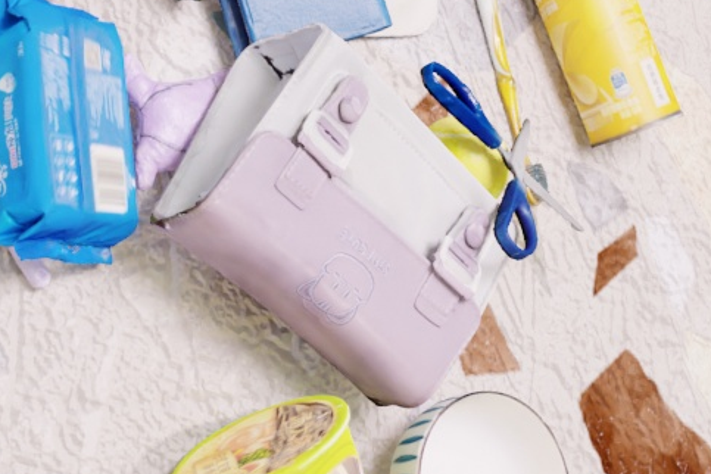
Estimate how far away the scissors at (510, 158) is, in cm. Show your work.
Edge pixels: (422, 67), (537, 247)
True span across the line of sight ≈ 13.5 cm
Span in the image = sqrt((537 - 422)^2 + (247 - 67)^2) = 214 px
Focal length ≈ 1350 px
Distance = focal length * true span / span in the image = 1350 * 13.5 / 214 = 85.2 cm
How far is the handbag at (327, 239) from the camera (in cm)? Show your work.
Edge pixels: (206, 108), (478, 327)
True span across the line of sight ≈ 20.6 cm
Span in the image = sqrt((478 - 206)^2 + (327 - 108)^2) = 349 px
Distance = focal length * true span / span in the image = 1350 * 20.6 / 349 = 79.7 cm
